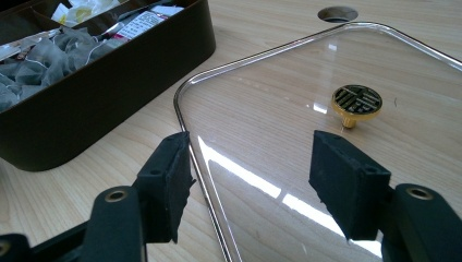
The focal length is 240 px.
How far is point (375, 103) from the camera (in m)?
0.165
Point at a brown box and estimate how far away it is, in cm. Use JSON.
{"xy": [53, 124], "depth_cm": 18.5}
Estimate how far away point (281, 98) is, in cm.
22.2
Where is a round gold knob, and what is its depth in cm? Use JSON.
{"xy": [356, 100], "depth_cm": 16.8}
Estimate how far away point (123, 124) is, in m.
0.229
